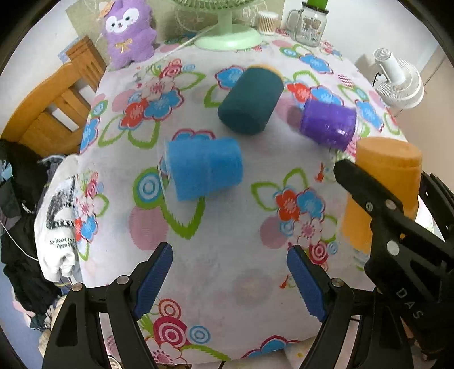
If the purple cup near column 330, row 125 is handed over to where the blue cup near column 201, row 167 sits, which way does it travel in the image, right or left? Left.
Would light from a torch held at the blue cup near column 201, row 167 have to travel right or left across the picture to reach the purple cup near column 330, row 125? Right.
